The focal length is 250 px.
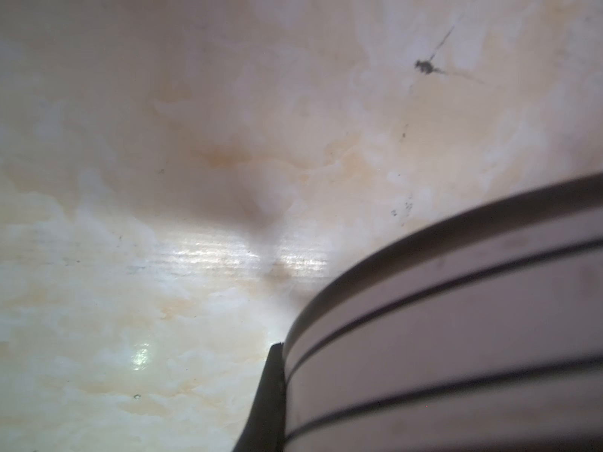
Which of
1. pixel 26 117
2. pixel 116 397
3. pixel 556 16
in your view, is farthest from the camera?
pixel 116 397

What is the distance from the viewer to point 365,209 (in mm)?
121

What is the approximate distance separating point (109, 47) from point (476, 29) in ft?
0.42

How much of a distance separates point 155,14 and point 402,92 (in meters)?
0.09

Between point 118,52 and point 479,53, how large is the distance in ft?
0.43

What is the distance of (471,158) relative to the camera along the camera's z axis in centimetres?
12.3

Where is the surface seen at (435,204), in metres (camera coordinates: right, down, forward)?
(0.067, -0.010, 0.130)

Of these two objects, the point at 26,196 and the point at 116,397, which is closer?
the point at 26,196

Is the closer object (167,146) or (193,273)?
(167,146)

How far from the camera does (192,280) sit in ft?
0.38

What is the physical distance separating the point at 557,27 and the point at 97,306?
22.4cm

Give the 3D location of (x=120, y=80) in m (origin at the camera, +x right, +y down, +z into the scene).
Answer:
(-0.058, -0.043, 0.077)

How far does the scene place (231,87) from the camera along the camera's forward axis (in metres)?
0.09

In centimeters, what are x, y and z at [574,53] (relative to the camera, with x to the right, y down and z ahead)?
(11.8, -7.0, 11.2)

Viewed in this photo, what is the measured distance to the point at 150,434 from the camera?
0.16 m

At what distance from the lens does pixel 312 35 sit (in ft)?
0.28

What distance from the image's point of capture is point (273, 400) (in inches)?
2.72

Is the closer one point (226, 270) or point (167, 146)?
point (167, 146)

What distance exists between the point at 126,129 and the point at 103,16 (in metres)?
0.03

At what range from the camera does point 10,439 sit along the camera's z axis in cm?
13.3

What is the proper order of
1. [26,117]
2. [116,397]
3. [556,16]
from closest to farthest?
[26,117], [556,16], [116,397]

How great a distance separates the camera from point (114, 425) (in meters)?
0.15

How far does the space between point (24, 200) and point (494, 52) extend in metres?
0.18
